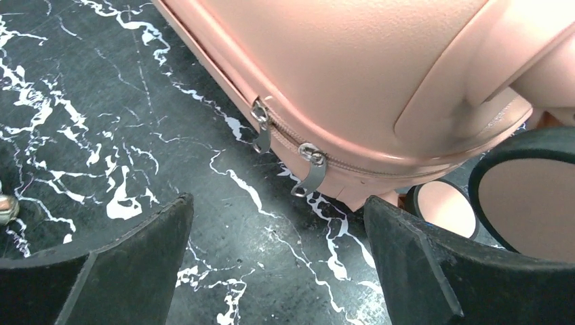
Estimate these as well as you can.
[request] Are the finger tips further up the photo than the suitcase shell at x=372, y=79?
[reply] no
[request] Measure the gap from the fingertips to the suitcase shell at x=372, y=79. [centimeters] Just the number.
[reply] 7.6
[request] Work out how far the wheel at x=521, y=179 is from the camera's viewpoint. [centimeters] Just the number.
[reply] 8.5
